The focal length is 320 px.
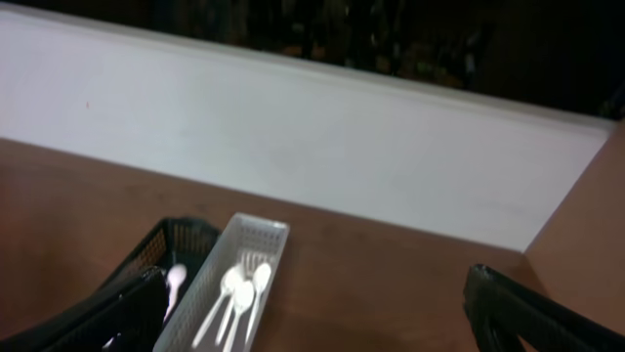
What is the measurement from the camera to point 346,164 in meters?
0.826

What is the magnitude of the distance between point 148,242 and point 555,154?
913 mm

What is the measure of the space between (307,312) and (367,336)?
12.1 cm

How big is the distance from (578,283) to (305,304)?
603 mm

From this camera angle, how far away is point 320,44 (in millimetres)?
705

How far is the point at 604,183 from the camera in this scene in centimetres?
69.2

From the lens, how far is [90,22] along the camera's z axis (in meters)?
0.732

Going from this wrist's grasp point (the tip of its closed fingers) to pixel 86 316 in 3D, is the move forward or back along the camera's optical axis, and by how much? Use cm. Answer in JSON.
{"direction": "back", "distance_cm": 3.1}

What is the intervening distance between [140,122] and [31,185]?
305 mm

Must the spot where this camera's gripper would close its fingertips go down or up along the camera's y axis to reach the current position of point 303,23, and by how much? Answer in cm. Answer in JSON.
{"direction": "up", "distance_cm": 36.3}

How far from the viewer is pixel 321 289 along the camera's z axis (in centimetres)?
66.2

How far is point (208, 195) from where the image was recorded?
0.877 metres

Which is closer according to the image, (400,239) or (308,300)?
(308,300)

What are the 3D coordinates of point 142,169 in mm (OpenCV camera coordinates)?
(-492, -15, 926)

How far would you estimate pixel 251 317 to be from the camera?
57.6 cm

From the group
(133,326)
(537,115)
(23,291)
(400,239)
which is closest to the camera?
(133,326)

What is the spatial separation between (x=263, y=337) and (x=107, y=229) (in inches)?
17.22

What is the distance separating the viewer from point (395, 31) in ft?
2.206

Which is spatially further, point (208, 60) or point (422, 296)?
point (208, 60)

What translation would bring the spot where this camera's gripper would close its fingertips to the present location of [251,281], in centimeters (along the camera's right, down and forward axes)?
(-11.9, 18.4, 55.5)

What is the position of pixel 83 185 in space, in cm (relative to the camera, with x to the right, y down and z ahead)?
(-59.5, 2.8, 82.6)

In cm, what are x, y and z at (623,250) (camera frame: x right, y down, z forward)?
(61.1, 14.8, 61.3)

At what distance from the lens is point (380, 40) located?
0.684 meters

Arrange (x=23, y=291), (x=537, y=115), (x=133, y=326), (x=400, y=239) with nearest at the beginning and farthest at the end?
(x=133, y=326)
(x=23, y=291)
(x=537, y=115)
(x=400, y=239)

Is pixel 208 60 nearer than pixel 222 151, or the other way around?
pixel 208 60

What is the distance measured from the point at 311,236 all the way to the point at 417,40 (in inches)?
20.12

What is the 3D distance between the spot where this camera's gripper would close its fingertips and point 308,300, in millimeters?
581
